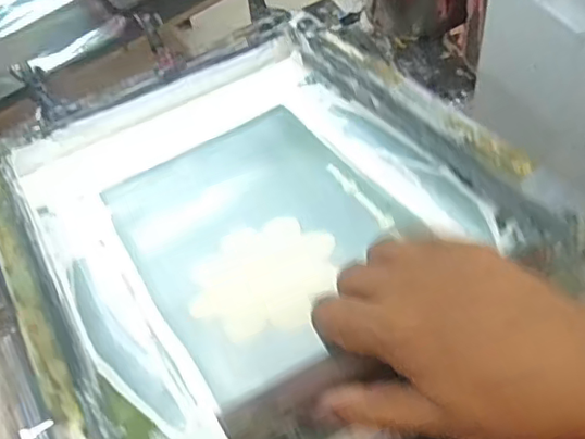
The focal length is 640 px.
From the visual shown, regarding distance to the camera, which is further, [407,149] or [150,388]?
[407,149]

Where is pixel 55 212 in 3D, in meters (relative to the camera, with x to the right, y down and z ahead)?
(-0.205, -0.005, 0.579)

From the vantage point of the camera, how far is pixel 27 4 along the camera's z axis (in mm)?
1392

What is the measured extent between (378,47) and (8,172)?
395 millimetres

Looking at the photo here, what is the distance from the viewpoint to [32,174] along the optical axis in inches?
24.02

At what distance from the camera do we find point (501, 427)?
0.871 ft

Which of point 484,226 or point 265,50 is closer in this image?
point 484,226

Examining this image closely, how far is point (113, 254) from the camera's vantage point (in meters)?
0.524

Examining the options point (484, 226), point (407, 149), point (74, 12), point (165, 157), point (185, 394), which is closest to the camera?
point (185, 394)

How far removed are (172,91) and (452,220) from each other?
1.061ft

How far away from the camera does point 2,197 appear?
548 mm

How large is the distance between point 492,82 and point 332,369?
324 mm

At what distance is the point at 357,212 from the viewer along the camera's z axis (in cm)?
50.1

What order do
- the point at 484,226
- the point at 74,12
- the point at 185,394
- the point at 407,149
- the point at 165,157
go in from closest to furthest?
the point at 185,394
the point at 484,226
the point at 407,149
the point at 165,157
the point at 74,12

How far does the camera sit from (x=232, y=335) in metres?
0.440

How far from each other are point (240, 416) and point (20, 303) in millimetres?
226

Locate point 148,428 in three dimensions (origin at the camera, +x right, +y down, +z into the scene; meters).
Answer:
(-0.089, 0.131, 0.400)

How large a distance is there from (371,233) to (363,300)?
7.33 inches

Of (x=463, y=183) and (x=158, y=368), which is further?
(x=463, y=183)

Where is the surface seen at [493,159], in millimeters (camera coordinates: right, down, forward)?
(144, -43, 453)

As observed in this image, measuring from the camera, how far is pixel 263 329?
0.439 m

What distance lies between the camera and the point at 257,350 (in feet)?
1.402

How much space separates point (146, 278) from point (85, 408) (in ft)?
0.446
